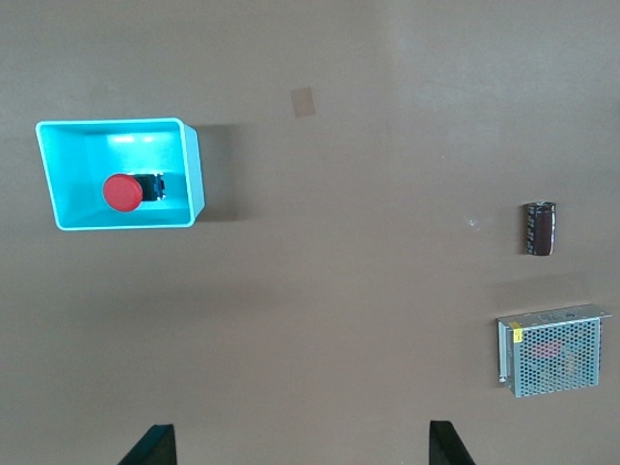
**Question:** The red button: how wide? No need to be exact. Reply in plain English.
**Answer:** Somewhere near 4 centimetres.

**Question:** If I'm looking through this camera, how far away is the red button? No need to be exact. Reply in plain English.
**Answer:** Somewhere near 42 centimetres.

